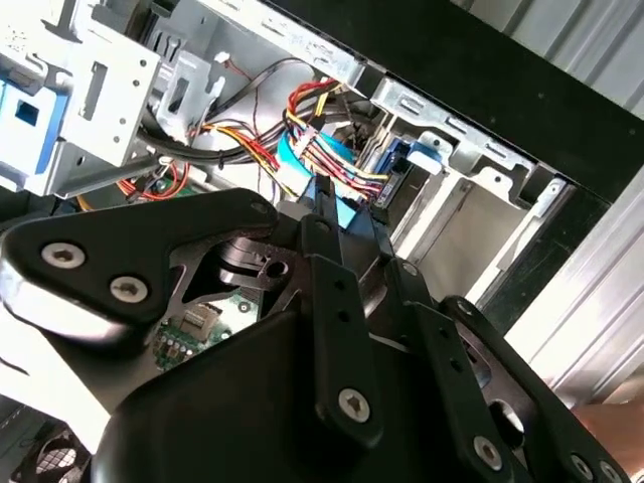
The surface at (507, 306) and the surface at (619, 295) differ in depth, and the closer of them is the surface at (507, 306).
Of the two, the surface at (438, 107) and the surface at (491, 431), the one nearest the camera is the surface at (491, 431).
Measured from the camera, the surface at (332, 131) is 0.335 meters away.
